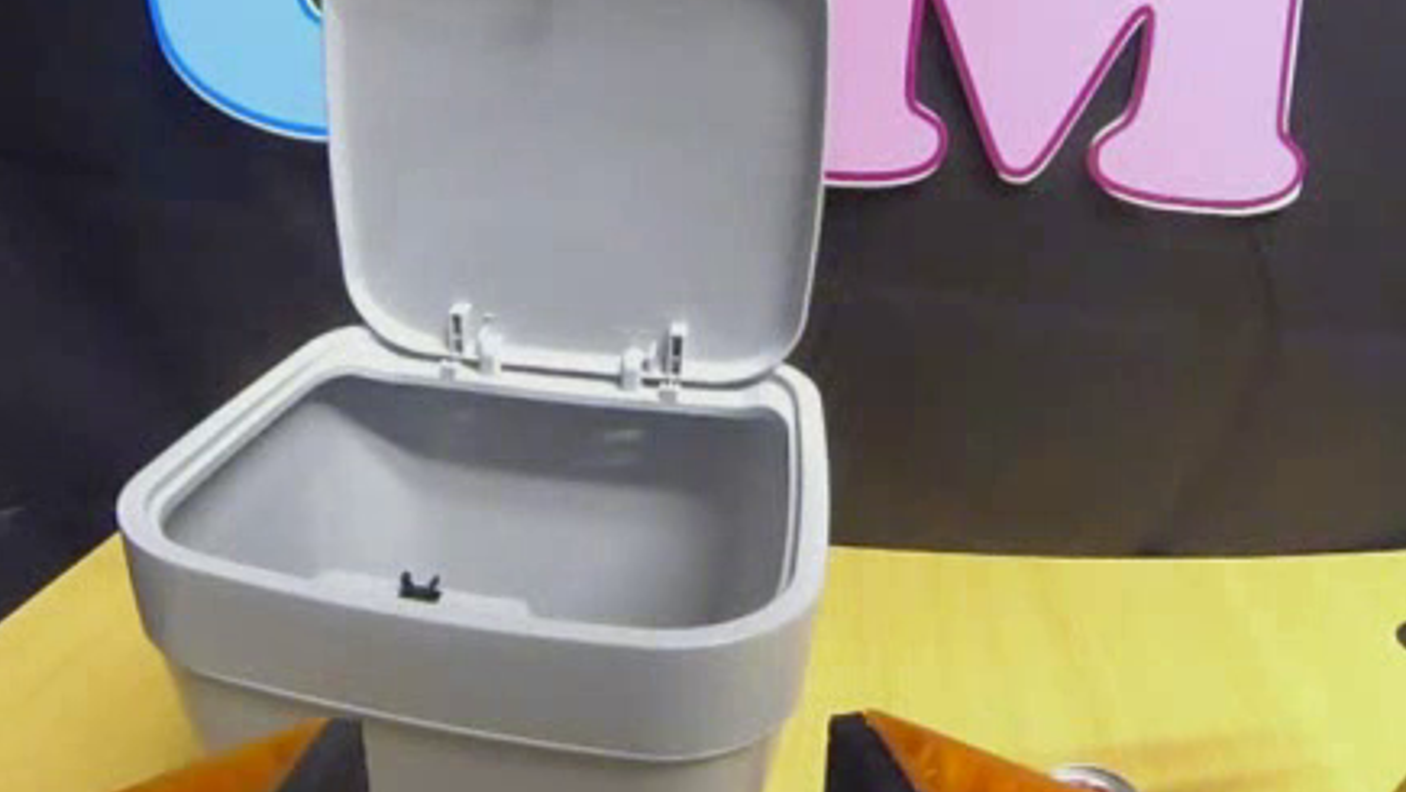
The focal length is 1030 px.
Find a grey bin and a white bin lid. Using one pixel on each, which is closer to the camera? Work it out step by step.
Grey bin: pixel (483, 538), depth ≈ 47.4 cm
White bin lid: pixel (583, 53), depth ≈ 37.5 cm
Comparison: 37.5 < 47.4
Closer to the camera: white bin lid
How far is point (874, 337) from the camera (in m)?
0.656
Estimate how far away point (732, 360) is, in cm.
41.9
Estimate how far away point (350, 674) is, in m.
0.239
